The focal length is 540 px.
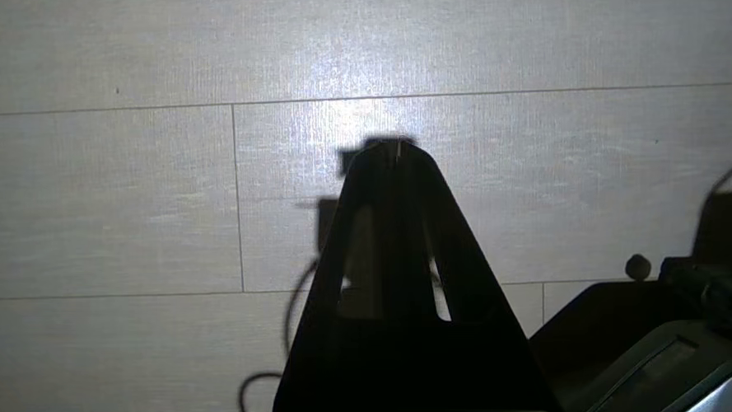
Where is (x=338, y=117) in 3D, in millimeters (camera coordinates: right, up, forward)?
(-28, 90, 536)

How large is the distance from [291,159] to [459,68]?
0.629 ft

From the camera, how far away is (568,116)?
541mm

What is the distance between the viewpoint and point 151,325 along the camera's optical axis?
0.560 metres

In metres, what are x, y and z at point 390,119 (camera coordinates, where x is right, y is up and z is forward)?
(0.024, 0.088, 0.538)

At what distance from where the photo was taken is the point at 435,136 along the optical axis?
54.2 centimetres

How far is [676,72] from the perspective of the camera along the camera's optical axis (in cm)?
53.7

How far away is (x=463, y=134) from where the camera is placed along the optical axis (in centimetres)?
54.2

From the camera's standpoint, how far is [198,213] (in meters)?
0.546

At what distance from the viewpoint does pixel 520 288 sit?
1.843 ft

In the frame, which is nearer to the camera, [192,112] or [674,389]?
[674,389]

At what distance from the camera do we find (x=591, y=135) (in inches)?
21.40

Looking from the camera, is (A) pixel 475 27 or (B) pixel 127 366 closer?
(A) pixel 475 27

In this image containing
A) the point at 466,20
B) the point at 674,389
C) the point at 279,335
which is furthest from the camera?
the point at 279,335

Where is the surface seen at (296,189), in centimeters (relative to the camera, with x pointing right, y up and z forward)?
(-7.2, 1.7, 54.4)

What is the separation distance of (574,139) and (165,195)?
16.54 inches

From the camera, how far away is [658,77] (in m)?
0.537

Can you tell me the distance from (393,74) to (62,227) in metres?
0.379

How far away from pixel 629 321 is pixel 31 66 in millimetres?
673

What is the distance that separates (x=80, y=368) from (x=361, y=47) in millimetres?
453

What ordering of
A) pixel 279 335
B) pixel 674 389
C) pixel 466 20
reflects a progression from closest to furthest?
pixel 674 389, pixel 466 20, pixel 279 335

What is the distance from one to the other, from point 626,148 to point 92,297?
0.573m
